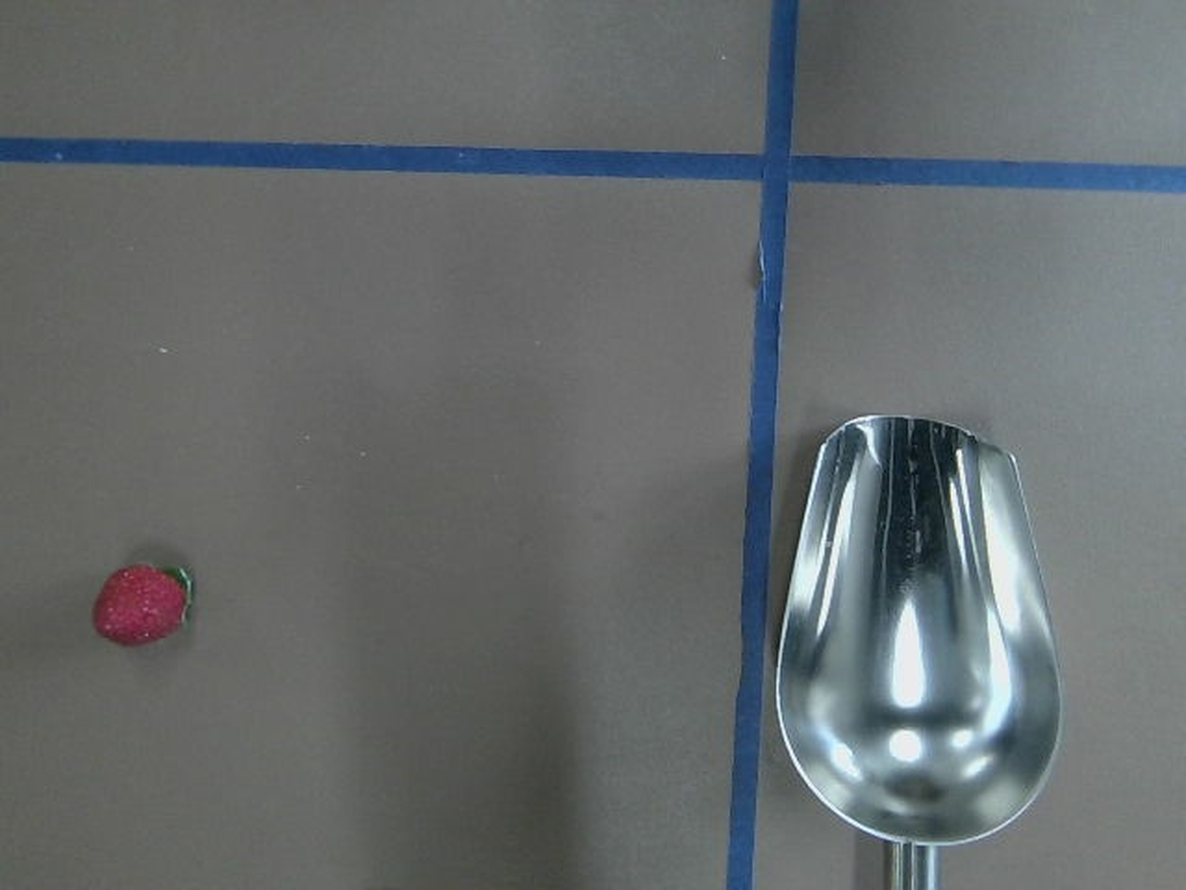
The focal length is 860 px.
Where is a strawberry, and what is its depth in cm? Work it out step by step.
Location: (141, 603)
Endpoints: (142, 564), (142, 644)
Size in pixels = 644 - 564 = 80 px
Real size ≈ 3.1 cm
Distance = focal length × real size / size in pixels = 860 × 3.1 / 80 = 33.3 cm
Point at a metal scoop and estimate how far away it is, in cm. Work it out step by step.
Location: (920, 696)
Endpoints: (781, 653), (1055, 653)
Size in pixels = 1055 - 781 = 274 px
Real size ≈ 9.8 cm
Distance = focal length × real size / size in pixels = 860 × 9.8 / 274 = 30.8 cm
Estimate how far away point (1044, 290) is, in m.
0.330
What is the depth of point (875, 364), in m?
0.334
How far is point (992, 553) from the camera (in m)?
0.315
